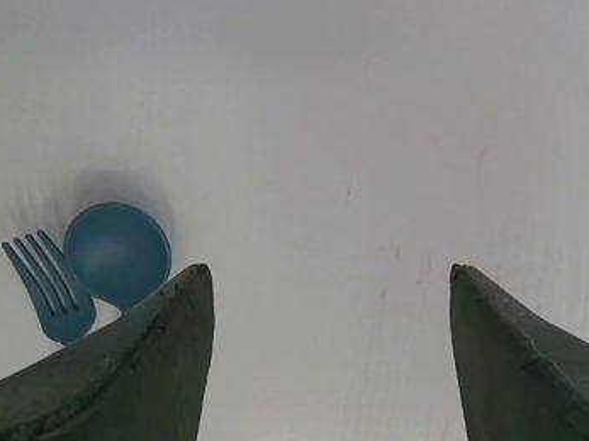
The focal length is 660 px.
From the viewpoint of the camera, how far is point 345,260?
0.278m

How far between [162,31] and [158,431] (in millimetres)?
203

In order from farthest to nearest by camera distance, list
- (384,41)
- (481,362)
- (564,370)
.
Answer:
(384,41)
(481,362)
(564,370)

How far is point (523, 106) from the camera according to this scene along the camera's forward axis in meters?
0.270

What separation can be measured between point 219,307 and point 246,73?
0.098m

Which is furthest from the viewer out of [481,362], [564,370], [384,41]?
[384,41]

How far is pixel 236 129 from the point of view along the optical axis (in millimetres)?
275

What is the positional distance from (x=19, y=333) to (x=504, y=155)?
217mm

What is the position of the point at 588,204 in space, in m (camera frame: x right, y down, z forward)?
(0.124, -0.007, 0.271)

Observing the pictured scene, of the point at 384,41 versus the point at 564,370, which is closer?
the point at 564,370

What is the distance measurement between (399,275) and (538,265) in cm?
5.9

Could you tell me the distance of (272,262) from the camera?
0.279m

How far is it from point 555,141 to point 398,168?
0.068 metres

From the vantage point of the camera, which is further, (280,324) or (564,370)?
(280,324)

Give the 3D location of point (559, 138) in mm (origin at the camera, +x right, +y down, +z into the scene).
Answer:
(111, -35, 270)

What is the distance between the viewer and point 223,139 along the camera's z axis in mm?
276

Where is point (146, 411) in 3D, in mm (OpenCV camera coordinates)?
(-22, 28, 100)

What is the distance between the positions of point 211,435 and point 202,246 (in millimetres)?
81

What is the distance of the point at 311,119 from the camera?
0.274 m

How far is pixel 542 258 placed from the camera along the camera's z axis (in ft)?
0.899

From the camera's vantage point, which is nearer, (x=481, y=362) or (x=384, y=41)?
(x=481, y=362)

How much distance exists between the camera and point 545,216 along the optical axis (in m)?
0.273

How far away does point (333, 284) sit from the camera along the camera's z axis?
0.279 metres
